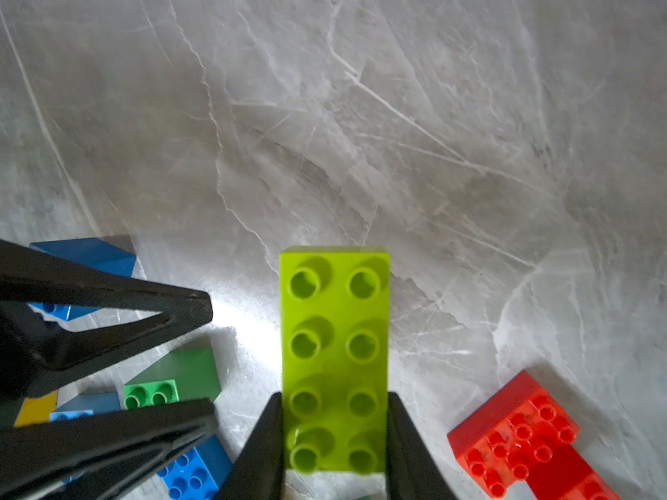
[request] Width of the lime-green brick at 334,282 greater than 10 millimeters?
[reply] yes
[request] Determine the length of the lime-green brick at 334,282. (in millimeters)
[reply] about 61 millimeters
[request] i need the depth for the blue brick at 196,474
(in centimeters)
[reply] about 17.8 centimeters
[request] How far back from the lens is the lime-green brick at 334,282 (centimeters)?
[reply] about 8.0 centimeters
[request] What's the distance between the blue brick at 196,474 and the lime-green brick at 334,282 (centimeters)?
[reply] about 18.1 centimeters
